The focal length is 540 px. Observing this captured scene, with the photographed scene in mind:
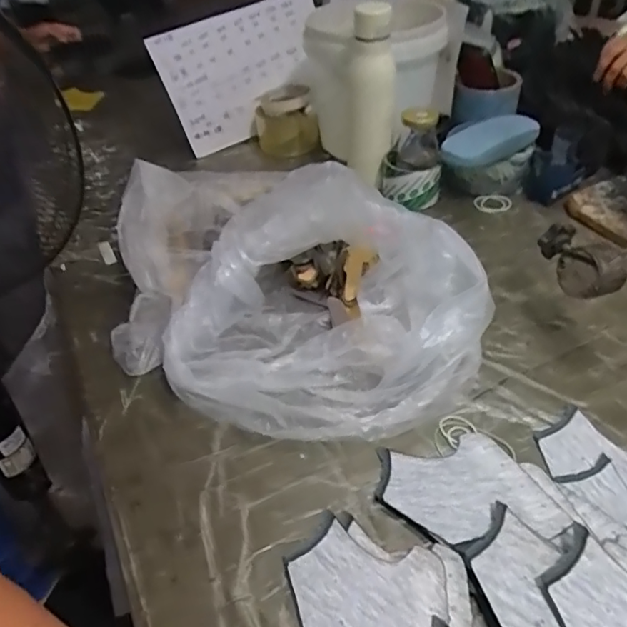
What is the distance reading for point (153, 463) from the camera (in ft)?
1.55

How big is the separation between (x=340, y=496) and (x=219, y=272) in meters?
0.25

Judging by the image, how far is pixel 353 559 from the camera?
40.1 centimetres

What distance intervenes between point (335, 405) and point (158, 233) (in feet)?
0.95

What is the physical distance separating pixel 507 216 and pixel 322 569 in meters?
0.53

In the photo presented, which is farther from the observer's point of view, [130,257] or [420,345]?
[130,257]

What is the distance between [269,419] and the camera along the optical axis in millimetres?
486

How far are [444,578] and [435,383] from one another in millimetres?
162

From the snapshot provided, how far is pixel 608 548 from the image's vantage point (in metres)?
0.38

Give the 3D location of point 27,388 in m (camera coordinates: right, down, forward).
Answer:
(-0.369, 0.097, 0.703)

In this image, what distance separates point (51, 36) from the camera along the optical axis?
114.7 cm

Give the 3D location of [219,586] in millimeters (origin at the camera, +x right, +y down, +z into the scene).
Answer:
(-67, 196, 390)

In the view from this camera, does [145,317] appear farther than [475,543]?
Yes

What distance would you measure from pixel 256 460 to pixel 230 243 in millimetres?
216

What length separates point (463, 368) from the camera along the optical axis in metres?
0.50

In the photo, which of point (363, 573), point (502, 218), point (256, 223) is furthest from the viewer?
point (502, 218)

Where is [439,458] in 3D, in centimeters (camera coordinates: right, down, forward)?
(10.7, 12.3, 46.2)

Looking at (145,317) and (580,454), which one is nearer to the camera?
(580,454)

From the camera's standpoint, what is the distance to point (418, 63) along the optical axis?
0.77 m

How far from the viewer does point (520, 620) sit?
350mm

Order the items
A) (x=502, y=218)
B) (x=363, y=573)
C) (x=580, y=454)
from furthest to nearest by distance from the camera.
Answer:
(x=502, y=218)
(x=580, y=454)
(x=363, y=573)

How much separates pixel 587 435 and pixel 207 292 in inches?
14.79

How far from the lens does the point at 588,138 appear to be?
0.76 meters
